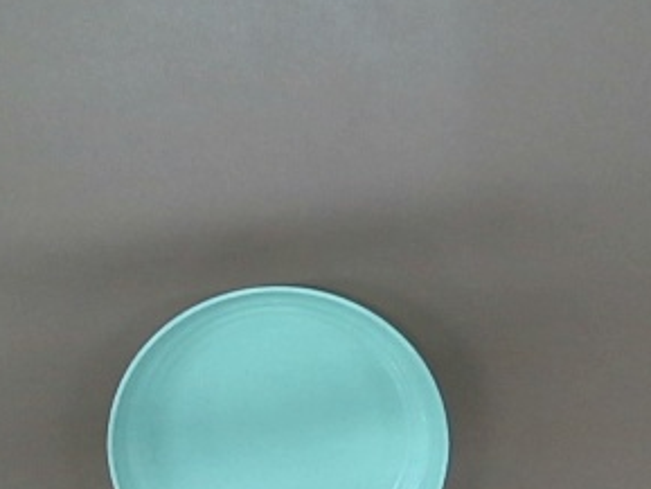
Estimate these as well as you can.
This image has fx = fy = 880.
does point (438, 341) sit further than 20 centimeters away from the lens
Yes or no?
yes
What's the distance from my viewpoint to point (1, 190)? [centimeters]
48.8 centimeters or so.
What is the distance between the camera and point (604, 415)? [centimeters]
52.8 centimeters or so.
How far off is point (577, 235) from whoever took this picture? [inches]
Around 20.0 inches.
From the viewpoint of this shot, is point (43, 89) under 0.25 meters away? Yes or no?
no
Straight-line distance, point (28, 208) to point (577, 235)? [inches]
roughly 12.3 inches
